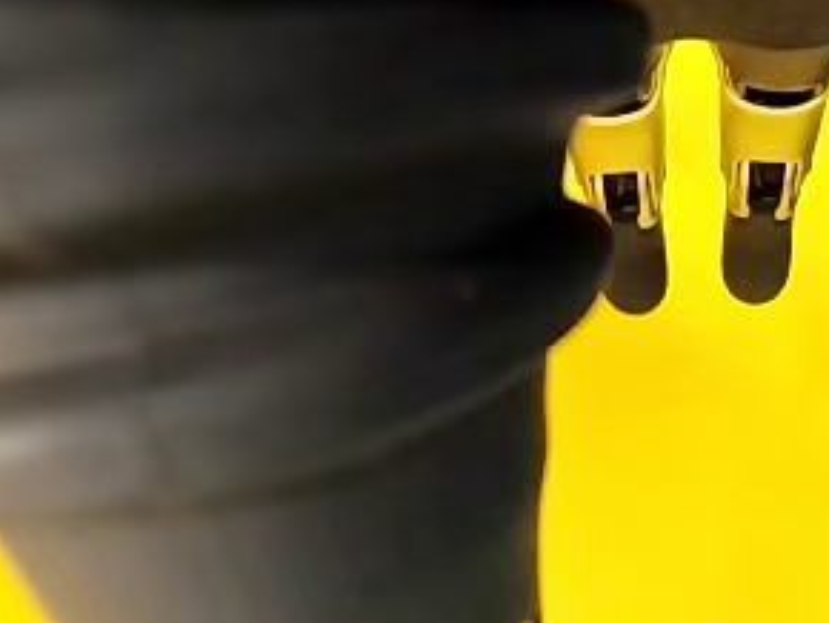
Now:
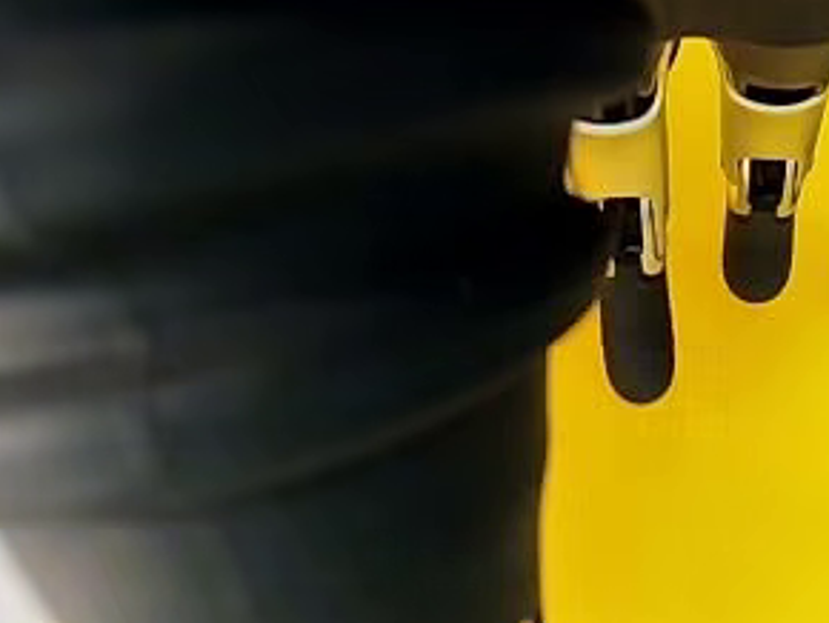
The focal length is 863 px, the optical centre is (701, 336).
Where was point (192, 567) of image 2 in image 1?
on the gripper
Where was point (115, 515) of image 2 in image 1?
on the gripper
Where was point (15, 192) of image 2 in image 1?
on the gripper
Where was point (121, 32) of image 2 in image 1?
on the gripper
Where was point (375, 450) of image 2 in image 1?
on the gripper
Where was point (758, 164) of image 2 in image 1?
on the gripper
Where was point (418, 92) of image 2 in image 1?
on the gripper
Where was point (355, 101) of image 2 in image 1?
on the gripper
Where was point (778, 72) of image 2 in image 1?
on the gripper
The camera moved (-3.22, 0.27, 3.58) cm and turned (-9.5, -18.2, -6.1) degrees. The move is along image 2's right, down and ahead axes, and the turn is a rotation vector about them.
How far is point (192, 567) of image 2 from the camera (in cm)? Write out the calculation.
In image 1: it moves with the camera, so can't triangulate
Depth ~ 5.6 cm
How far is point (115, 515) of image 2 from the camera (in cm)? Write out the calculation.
In image 1: it moves with the camera, so can't triangulate
Depth ~ 5.3 cm
